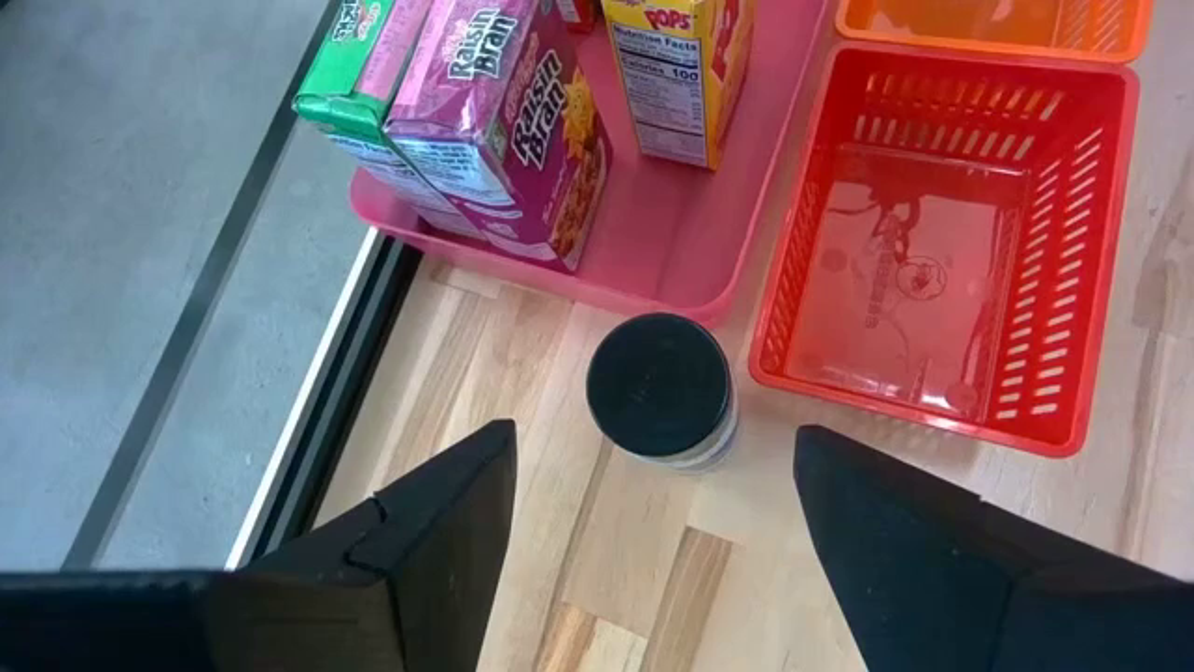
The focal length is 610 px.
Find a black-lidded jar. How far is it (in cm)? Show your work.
Location: (657, 389)
Edge pixels: (662, 314), (662, 463)
Size in the image = 463 - 314 = 149 px
Real size ~ 4.5 cm
Distance = focal length * real size / size in the image = 610 * 4.5 / 149 = 18.4 cm
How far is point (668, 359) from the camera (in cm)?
18.3
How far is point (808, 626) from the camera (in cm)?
25.5
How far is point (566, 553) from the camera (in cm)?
28.5
